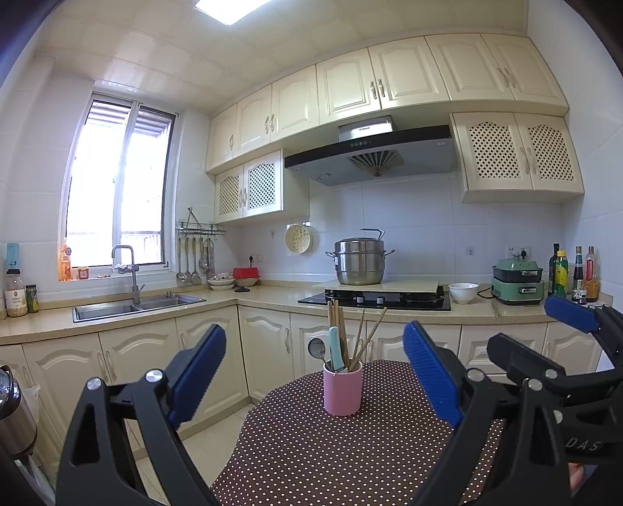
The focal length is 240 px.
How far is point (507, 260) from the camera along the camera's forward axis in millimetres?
844

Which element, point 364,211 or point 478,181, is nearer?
point 478,181

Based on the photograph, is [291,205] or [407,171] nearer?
[407,171]

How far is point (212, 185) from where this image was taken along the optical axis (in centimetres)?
182.5

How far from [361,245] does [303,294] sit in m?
0.50

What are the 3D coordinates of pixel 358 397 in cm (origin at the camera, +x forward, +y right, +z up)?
(43.2, 9.5, -28.6)

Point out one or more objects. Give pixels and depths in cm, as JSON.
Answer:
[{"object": "brown polka-dot cloth", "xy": [351, 459], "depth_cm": 28.5}, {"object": "pink cup", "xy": [343, 389], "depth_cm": 41.4}]

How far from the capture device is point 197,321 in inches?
44.11

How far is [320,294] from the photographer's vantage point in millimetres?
1413

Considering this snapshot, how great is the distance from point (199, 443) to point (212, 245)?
4.839ft

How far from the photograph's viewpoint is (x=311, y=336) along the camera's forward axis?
43.85 inches

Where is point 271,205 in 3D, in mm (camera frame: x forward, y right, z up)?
(1539, -277, 361)

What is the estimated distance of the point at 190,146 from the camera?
5.274 ft

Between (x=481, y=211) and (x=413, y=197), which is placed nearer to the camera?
(x=481, y=211)

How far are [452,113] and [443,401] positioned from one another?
1336 millimetres

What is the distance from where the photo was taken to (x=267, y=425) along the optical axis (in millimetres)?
387

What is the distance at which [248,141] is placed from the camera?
4.877 ft

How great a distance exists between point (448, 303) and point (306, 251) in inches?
43.19
